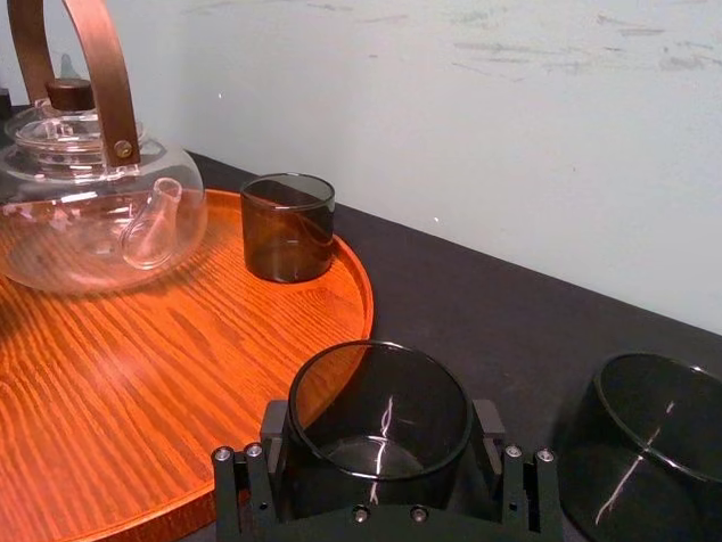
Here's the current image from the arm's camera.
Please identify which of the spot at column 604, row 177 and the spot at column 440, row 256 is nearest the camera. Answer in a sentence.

Of the spot at column 604, row 177 and the spot at column 440, row 256, the shallower in depth is the spot at column 604, row 177.

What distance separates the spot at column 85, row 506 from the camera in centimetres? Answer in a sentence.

The spot at column 85, row 506 sits 17.4 centimeters from the camera.

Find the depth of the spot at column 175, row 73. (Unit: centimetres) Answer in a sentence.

The distance from the camera to the spot at column 175, row 73 is 55.7 centimeters.

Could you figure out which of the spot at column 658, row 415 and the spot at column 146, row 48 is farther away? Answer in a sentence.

Seen from the camera, of the spot at column 658, row 415 and the spot at column 146, row 48 the further one is the spot at column 146, row 48.

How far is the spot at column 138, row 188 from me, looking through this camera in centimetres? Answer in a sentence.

In camera coordinates, the spot at column 138, row 188 has a depth of 27.4 centimeters.

